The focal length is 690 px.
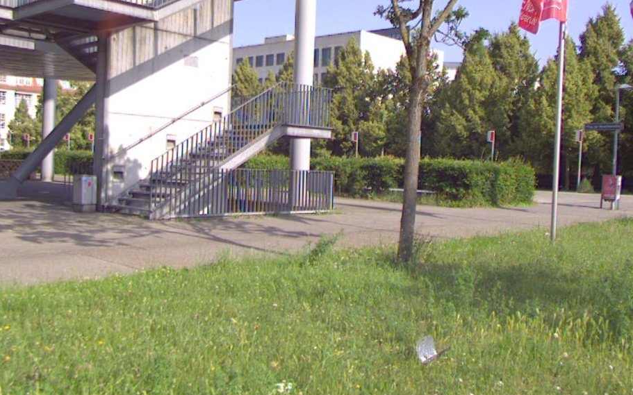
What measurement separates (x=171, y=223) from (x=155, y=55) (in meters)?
4.50

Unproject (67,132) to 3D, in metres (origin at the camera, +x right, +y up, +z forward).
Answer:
(-7.27, 1.81, 19.53)

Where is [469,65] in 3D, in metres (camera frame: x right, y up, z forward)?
(11.45, 9.68, 53.27)

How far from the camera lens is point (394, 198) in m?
25.5

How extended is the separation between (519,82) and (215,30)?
41893mm

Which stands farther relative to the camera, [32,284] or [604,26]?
[604,26]

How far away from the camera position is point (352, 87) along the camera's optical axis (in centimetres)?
6725

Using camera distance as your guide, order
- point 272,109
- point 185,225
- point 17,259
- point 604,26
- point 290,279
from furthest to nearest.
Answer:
point 604,26, point 272,109, point 185,225, point 17,259, point 290,279

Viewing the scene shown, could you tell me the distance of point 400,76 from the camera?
62102mm

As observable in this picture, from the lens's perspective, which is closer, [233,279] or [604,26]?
[233,279]

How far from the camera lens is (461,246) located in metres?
11.8

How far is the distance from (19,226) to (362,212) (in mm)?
9818

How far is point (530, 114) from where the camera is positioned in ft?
162

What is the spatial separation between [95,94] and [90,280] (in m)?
9.48

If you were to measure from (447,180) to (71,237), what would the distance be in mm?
15178

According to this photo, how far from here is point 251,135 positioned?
58.5ft

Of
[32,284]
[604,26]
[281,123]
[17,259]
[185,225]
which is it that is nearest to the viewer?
[32,284]

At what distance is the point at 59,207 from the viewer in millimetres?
16963

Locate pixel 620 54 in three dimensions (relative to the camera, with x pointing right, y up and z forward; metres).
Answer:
(22.41, 10.30, 53.16)

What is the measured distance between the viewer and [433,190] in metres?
24.6

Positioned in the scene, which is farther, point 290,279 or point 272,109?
point 272,109

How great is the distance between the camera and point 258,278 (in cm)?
728

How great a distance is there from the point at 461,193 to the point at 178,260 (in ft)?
50.9
